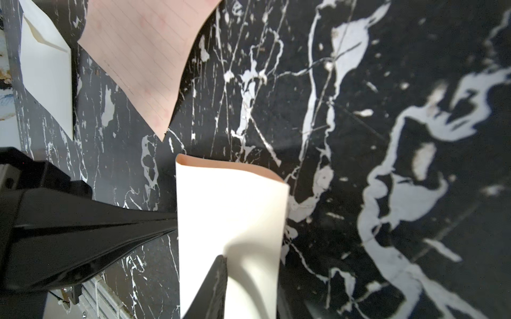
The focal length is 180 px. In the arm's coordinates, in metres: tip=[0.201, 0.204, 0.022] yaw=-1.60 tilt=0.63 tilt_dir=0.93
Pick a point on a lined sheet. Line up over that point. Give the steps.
Lined sheet: at (137, 39)
Going straight down, the gripper lands at: (260, 250)
Gap right in the picture ≈ -0.111 m
Gap up in the picture ≈ 0.135 m
Picture right, in the arm's axes = (cos(yaw), sin(yaw)) = (cos(-1.60), sin(-1.60)) = (-0.029, -1.000)
Picture up, in the arm's axes = (-sin(yaw), cos(yaw)) = (1.000, -0.029)
Move = gap right * picture right + gap up * picture up = -0.111 * (-0.029, -1.000) + 0.135 * (1.000, -0.029) = (0.138, 0.107) m
Target = tip + move = (0.201, 0.204) + (0.138, 0.107) = (0.339, 0.311) m
Distance to move = sqrt(0.138^2 + 0.107^2) = 0.175 m
Lined up before the move (within 0.02 m)? 0.175 >= 0.02, so no
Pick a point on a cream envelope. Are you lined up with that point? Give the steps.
Cream envelope: at (45, 51)
Going straight down, the gripper lands at: (260, 250)
Gap right in the picture ≈ -0.327 m
Gap up in the picture ≈ 0.171 m
Picture right, in the arm's axes = (cos(yaw), sin(yaw)) = (cos(-1.60), sin(-1.60)) = (-0.029, -1.000)
Picture up, in the arm's axes = (-sin(yaw), cos(yaw)) = (1.000, -0.029)
Move = gap right * picture right + gap up * picture up = -0.327 * (-0.029, -1.000) + 0.171 * (1.000, -0.029) = (0.180, 0.322) m
Target = tip + move = (0.201, 0.204) + (0.180, 0.322) = (0.381, 0.526) m
Distance to move = sqrt(0.180^2 + 0.322^2) = 0.369 m
Lined up (within 0.02 m)? 0.369 >= 0.02, so no
